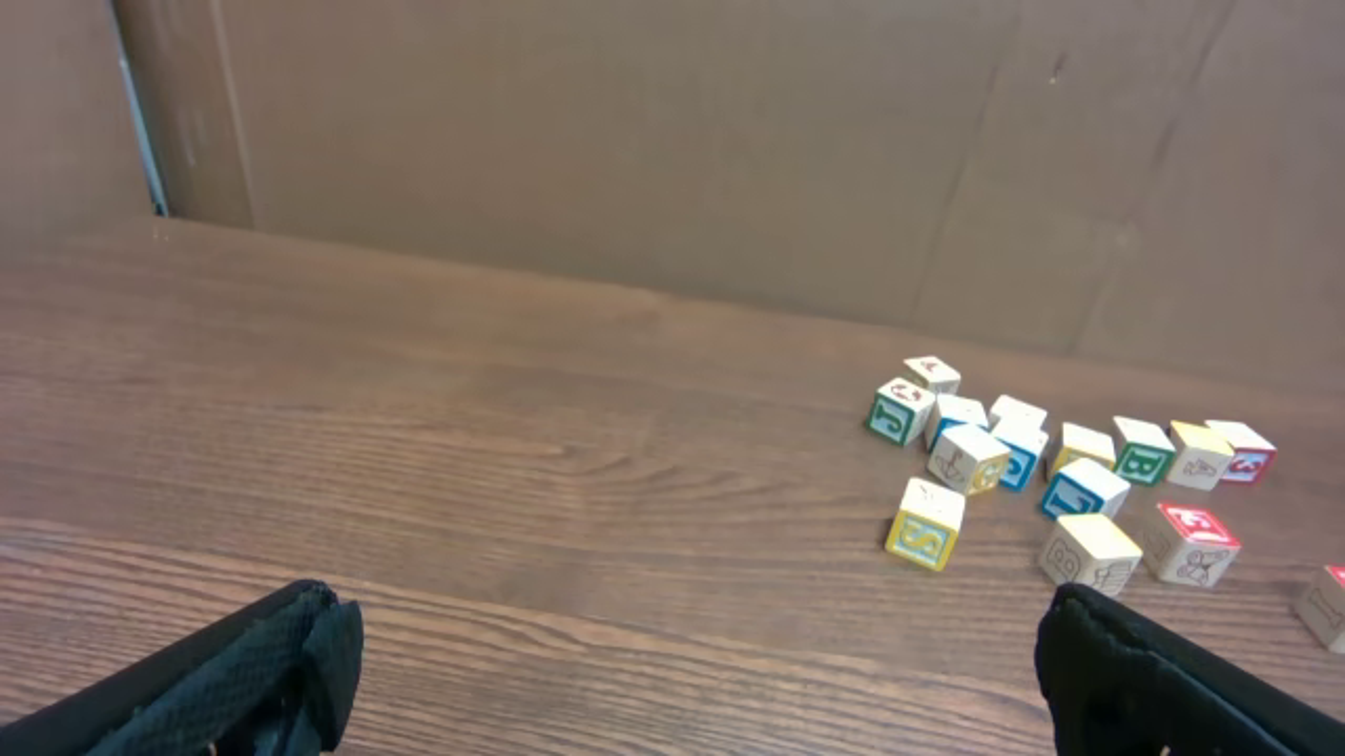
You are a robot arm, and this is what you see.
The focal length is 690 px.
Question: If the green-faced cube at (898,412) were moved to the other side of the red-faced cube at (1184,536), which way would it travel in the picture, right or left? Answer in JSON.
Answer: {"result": "right"}

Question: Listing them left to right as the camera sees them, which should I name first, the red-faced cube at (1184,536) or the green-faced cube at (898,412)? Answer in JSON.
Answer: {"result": "the green-faced cube"}

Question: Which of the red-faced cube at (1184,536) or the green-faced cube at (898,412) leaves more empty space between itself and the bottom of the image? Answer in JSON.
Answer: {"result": "the green-faced cube"}

